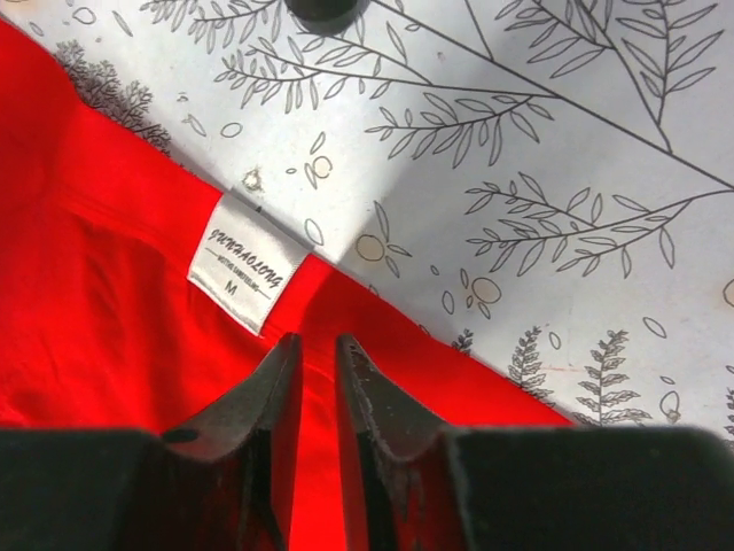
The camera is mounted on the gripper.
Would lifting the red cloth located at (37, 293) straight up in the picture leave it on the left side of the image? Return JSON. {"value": "yes"}
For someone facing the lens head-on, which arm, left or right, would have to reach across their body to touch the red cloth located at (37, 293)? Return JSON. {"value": "left"}
